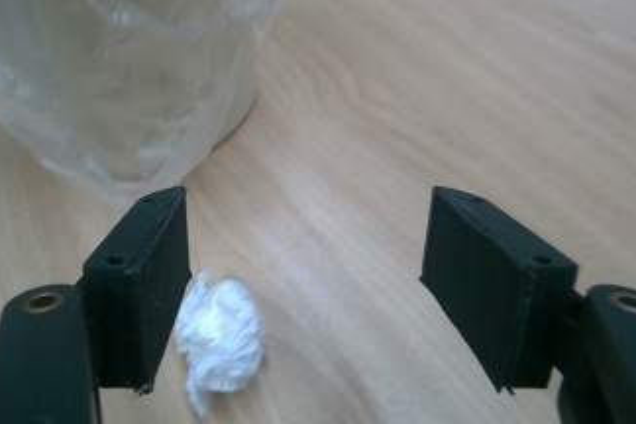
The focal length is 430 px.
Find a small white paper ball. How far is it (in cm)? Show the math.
Pixel: (220, 334)
Edge pixels: (205, 271), (233, 391)
Size in the image = sqrt((233 - 205)^2 + (391 - 271)^2) = 123 px
Physical size: about 4.4 cm
Distance from the camera = focal length * physical size / size in the image = 430 * 4.4 / 123 = 15.4 cm
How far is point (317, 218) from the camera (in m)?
0.196
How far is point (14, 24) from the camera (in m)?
0.135
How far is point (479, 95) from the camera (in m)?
0.240
